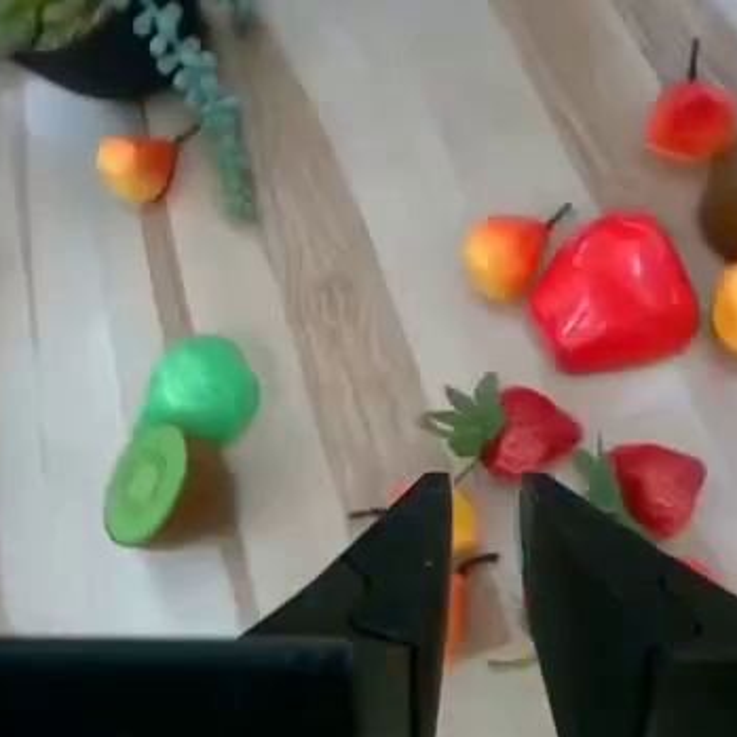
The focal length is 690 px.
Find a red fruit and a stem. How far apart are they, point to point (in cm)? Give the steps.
Red fruit: at (662, 474), depth ≈ 20.7 cm
Stem: at (488, 558), depth ≈ 24.0 cm
Difference across the image ≈ 6.0 cm
Depth difference = 24.0 - 20.7 = 3.3 cm
Distance = sqrt(difference across the image^2 + depth difference^2) = sqrt(6.0^2 + 3.3^2) = 6.8 cm
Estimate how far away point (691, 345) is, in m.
0.239
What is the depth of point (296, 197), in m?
0.310
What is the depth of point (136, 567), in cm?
28.4
